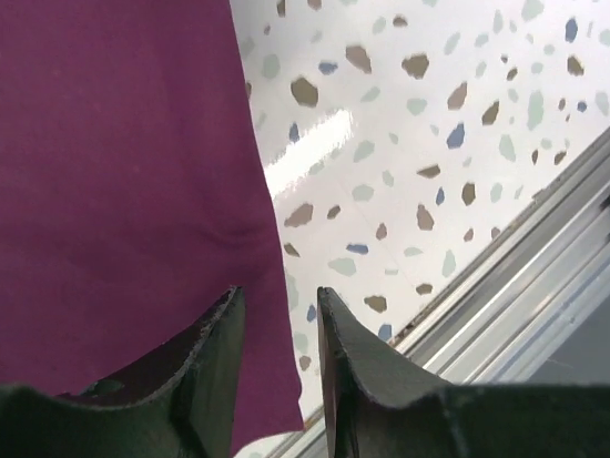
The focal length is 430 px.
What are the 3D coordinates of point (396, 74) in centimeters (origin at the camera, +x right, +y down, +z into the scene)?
(5.8, -9.7, 27.0)

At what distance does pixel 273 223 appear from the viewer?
257mm

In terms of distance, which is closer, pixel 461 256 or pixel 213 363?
pixel 213 363

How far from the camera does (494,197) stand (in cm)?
31.7

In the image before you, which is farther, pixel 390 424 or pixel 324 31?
pixel 324 31

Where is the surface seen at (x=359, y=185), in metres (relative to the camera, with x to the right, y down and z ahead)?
(0.035, -0.028, 0.278)

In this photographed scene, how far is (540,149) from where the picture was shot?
12.70 inches

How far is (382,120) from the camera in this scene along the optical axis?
0.273 m

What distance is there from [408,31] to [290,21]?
0.078 metres

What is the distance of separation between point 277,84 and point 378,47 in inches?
2.73

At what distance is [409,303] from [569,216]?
157 millimetres

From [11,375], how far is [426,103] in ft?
0.869

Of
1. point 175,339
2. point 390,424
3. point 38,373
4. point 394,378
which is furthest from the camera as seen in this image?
point 38,373

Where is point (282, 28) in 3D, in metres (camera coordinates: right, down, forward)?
(-0.013, -0.113, 0.241)

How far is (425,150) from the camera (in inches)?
11.37

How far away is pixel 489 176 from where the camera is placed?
312 millimetres

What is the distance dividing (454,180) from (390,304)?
0.321 ft

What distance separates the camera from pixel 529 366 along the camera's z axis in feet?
1.193

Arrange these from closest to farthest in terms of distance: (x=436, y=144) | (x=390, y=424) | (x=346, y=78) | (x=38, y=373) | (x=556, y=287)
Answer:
(x=390, y=424), (x=38, y=373), (x=346, y=78), (x=436, y=144), (x=556, y=287)

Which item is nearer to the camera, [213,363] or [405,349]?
[213,363]

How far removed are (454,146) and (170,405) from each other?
0.275 metres

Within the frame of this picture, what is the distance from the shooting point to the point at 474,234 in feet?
1.044

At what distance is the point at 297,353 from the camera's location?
289 mm
